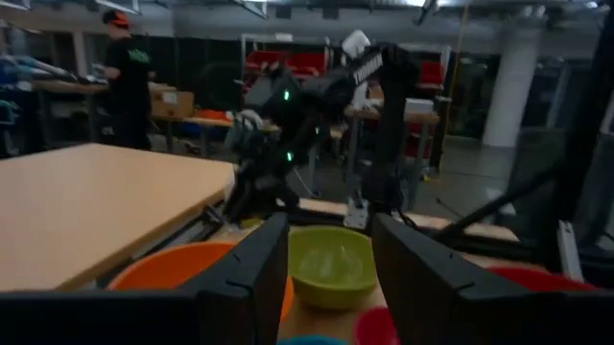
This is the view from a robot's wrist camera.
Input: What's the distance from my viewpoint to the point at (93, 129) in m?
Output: 3.31 meters.
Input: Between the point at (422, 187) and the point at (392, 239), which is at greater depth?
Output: The point at (422, 187).
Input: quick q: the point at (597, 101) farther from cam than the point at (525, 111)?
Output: No.
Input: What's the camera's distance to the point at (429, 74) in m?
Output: 3.53 meters.
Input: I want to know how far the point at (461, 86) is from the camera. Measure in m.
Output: 4.88 meters.
